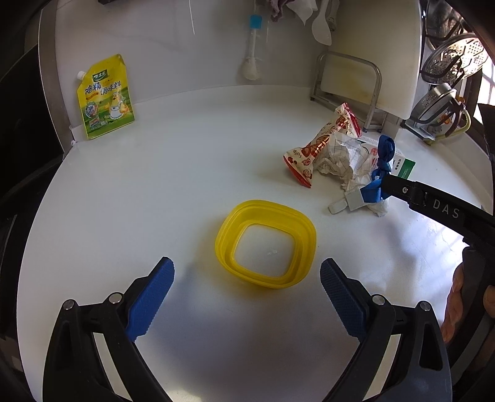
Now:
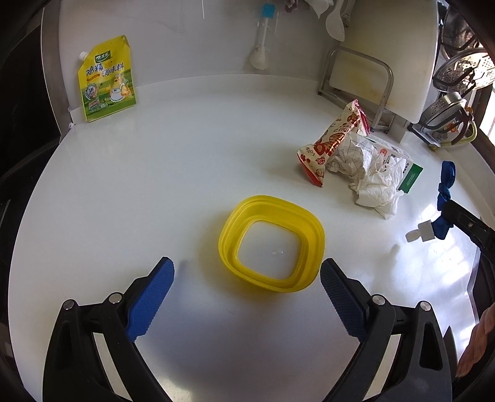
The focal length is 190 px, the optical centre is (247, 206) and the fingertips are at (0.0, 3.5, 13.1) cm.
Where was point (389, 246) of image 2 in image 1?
[384, 243]
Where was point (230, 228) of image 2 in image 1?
[226, 232]
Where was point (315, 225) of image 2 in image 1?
[307, 225]
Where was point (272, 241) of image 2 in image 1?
[267, 242]
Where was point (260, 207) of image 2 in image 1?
[254, 211]
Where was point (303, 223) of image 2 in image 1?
[295, 224]
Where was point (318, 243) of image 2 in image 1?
[311, 242]
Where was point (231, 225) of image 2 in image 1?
[227, 229]
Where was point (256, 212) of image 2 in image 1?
[250, 216]
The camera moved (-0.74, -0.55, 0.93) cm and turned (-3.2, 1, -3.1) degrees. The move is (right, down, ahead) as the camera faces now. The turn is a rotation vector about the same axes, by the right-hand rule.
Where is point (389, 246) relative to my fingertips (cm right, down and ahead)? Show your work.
Match in image 1: (384, 243)
Lens distortion: too large to triangulate
Depth ≈ 15.3 cm
Right of the camera ≈ 14.6 cm
Down from the camera ≈ 4.1 cm
Offset = (right, down, depth) − fingertips = (14.6, 4.1, 15.3) − (0.0, 3.5, 13.1) = (14.6, 0.6, 2.2) cm
Between the fingers? no
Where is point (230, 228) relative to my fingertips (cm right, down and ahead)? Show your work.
Match in image 1: (226, 232)
Lens distortion: small
Corrected for the turn = (226, 232) rotated by (3.2, -1, 3.1) degrees = (222, 220)
Shift in x = 222 − 230 = -8 px, too small to triangulate
Depth ≈ 13.6 cm
Right of the camera = (x − centre x) × depth / focal length = (230 − 247) × 13.6 / 190 = -1.2 cm
Down from the camera = (y − centre y) × depth / focal length = (228 − 206) × 13.6 / 190 = 1.6 cm
Offset = (right, down, depth) − fingertips = (-1.2, 1.6, 13.6) − (0.0, 3.5, 13.1) = (-1.2, -1.9, 0.5) cm
Between the fingers? maybe
